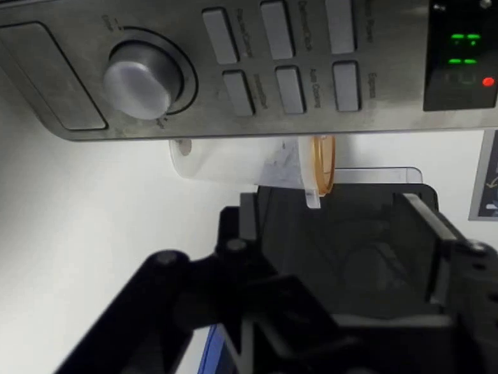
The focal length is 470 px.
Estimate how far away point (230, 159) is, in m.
0.406
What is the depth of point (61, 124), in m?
0.224
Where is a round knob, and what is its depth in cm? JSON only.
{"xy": [143, 77], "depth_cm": 17.4}
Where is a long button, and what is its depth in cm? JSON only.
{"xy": [214, 16], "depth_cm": 15.9}
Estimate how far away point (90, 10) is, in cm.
16.9
